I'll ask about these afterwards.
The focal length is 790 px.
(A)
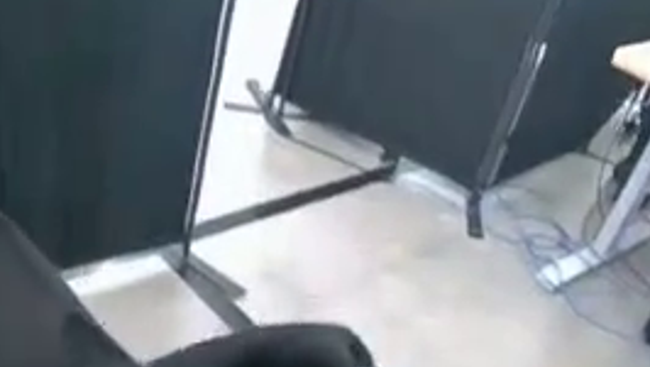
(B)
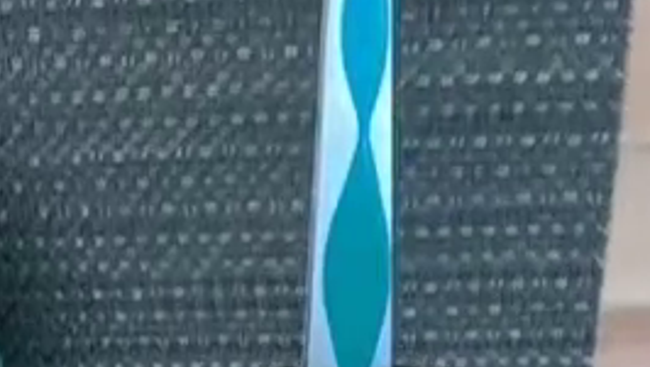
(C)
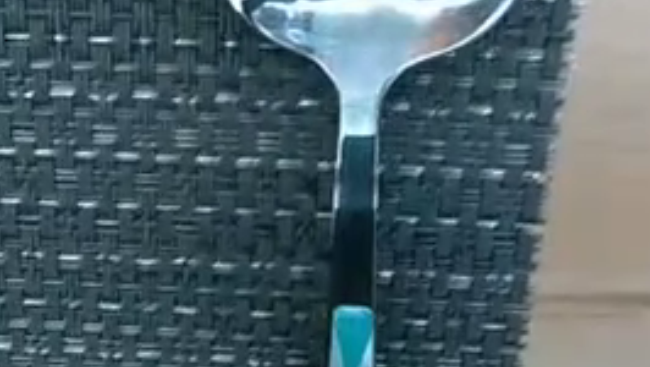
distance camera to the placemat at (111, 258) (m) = 0.11
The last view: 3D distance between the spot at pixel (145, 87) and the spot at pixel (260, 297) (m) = 0.03
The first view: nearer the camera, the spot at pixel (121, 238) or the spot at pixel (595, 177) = spot at pixel (121, 238)
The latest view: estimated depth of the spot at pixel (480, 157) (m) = 0.11
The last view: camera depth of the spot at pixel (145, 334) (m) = 0.11
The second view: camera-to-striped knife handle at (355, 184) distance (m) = 0.10
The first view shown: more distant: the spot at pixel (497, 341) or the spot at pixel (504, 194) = spot at pixel (504, 194)
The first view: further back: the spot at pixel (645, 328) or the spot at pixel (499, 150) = spot at pixel (499, 150)
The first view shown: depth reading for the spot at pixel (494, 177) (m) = 2.98
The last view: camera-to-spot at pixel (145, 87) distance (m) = 0.10
